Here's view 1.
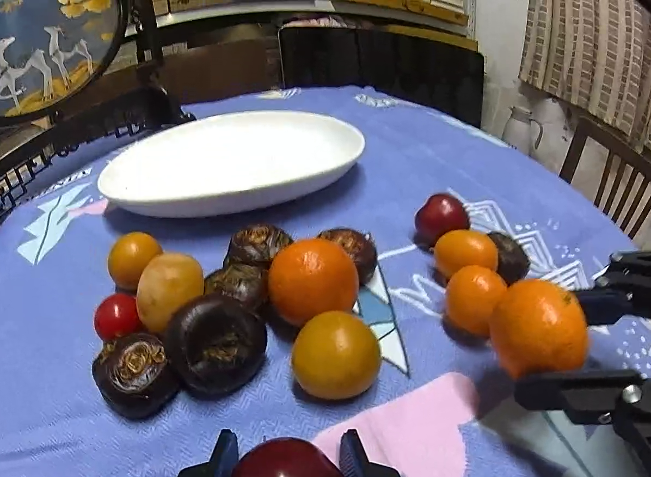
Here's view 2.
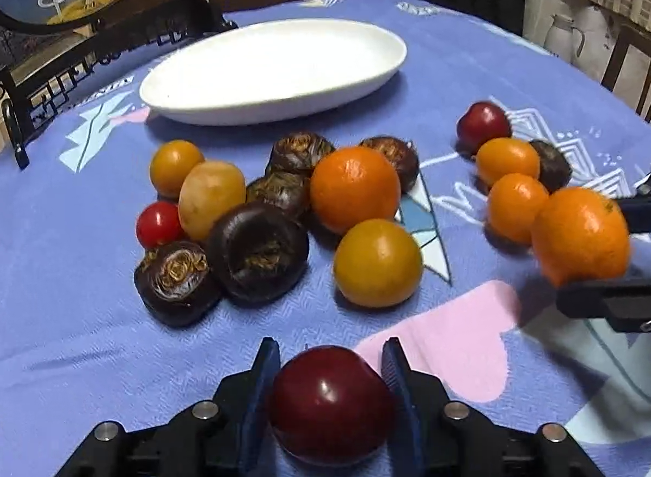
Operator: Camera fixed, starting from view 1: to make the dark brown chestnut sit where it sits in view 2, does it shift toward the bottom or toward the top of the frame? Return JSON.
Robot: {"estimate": "toward the top"}
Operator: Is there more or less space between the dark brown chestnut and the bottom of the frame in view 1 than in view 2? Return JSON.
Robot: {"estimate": "less"}
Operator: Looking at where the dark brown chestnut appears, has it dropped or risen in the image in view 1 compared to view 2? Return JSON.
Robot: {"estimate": "dropped"}
